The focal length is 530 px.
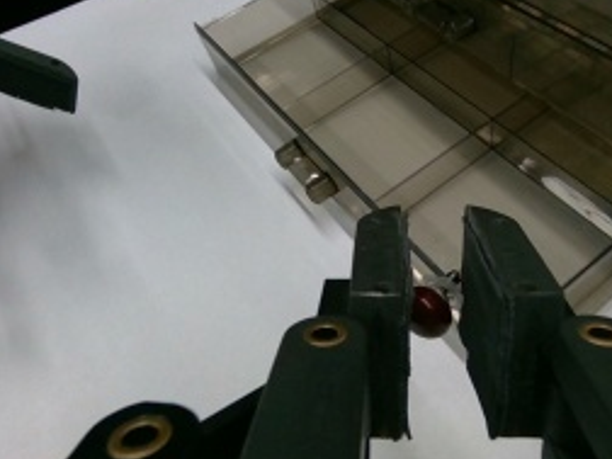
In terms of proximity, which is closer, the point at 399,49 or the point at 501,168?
the point at 501,168

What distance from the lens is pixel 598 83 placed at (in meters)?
0.151

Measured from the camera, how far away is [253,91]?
0.248m

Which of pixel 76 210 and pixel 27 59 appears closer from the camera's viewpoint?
pixel 27 59

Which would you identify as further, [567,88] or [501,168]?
[501,168]

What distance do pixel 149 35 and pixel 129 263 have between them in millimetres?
174

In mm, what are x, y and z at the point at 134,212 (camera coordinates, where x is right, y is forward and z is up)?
(-75, 252, 8)

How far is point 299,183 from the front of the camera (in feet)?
0.780

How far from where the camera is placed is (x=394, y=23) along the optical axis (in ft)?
0.828

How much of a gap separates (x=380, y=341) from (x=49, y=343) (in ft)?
0.599

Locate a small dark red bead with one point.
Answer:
[431, 312]

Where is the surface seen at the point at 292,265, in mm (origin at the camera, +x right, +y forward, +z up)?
(-4, 213, -14)

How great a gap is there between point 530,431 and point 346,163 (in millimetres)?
173

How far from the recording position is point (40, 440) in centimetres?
19.6

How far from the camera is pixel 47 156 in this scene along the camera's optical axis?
0.956 ft

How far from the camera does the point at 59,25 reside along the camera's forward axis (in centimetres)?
37.0

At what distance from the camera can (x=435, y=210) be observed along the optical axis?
209 mm

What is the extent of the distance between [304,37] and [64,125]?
0.454 feet
